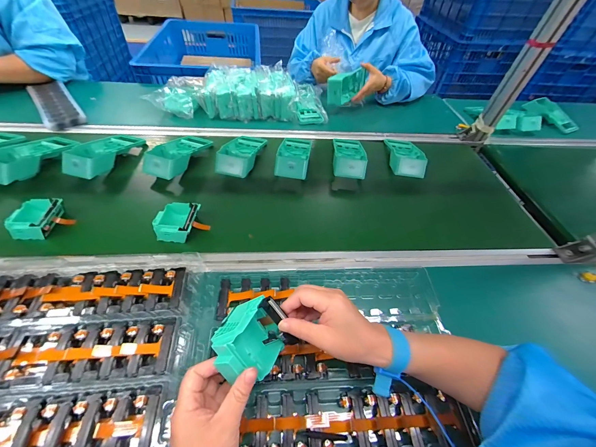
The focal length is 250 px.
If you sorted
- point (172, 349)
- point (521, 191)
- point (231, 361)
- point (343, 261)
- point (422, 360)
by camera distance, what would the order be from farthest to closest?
point (521, 191), point (343, 261), point (172, 349), point (422, 360), point (231, 361)

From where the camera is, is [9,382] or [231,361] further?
[9,382]

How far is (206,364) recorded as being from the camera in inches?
10.78

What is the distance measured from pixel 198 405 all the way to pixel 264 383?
111 mm

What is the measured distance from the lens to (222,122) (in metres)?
0.819

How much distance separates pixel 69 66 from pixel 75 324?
3.310 feet

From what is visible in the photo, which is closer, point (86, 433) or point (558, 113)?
point (86, 433)

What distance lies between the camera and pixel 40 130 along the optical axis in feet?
2.329

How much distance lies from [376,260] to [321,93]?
26.46 inches

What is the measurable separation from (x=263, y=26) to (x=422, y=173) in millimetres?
1905

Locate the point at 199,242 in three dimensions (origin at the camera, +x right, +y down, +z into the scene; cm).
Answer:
(-20.1, 3.8, 51.5)

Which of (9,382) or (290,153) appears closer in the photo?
(9,382)

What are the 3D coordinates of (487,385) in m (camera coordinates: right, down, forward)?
(0.216, 0.184, 0.286)

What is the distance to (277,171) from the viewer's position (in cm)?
61.5

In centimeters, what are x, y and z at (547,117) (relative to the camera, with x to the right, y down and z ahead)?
(111.8, -47.7, 112.5)

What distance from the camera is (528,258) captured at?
533 millimetres

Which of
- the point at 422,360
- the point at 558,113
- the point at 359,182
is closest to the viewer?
the point at 422,360

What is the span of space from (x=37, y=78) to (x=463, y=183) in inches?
55.24

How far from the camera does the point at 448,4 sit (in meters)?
1.744

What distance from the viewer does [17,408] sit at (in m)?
0.293

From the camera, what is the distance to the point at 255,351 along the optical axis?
0.318 meters

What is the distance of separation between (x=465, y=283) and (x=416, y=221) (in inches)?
14.75

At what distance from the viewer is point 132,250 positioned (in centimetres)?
53.0
